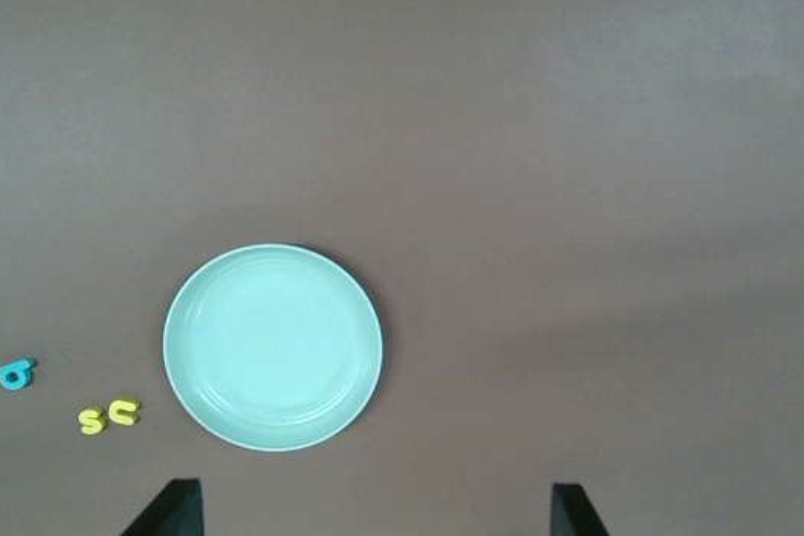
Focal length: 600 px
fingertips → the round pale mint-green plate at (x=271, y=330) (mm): 421
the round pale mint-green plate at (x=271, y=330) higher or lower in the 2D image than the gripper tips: higher
